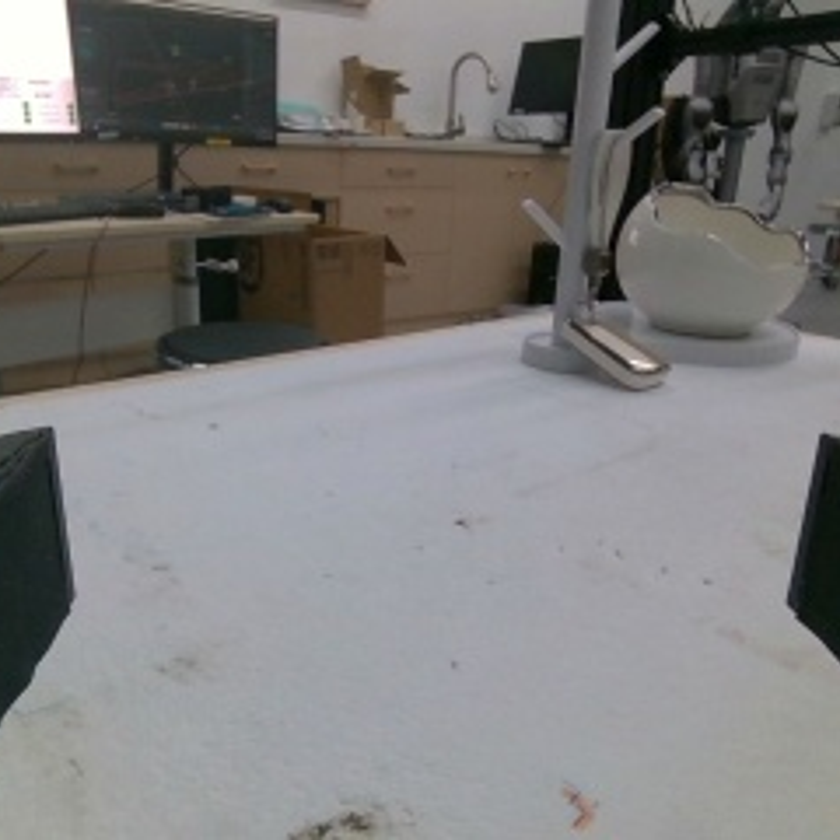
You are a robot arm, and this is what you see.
need width of the white egg-shaped bowl
0.123 m.
